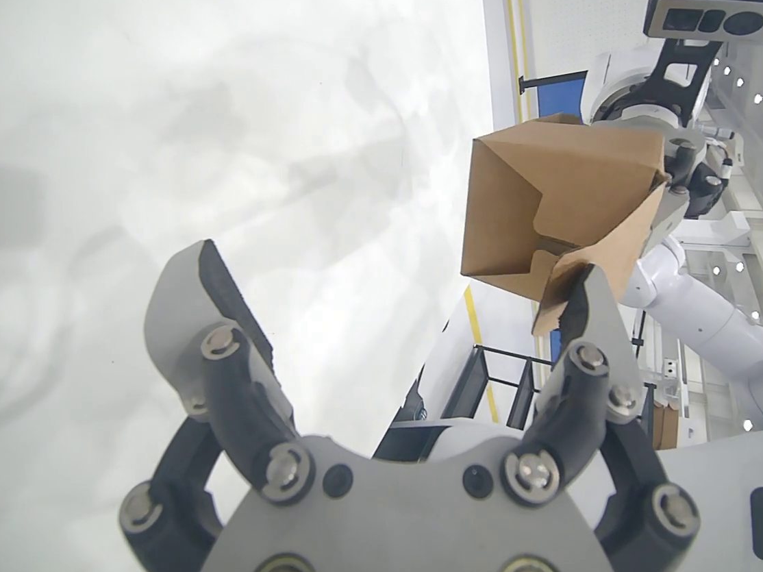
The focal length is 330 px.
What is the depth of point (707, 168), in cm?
18.7
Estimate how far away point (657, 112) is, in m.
0.219
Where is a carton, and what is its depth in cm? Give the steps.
Pixel: (561, 195)
Endpoints: (466, 217), (648, 235)
Apparent span = √((648 − 466)² + (235 − 217)²) = 183 px
Actual span ≈ 8.1 cm
Depth = focal length × actual span / apparent span = 330 × 8.1 / 183 = 14.6 cm
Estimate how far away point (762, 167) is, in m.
4.622
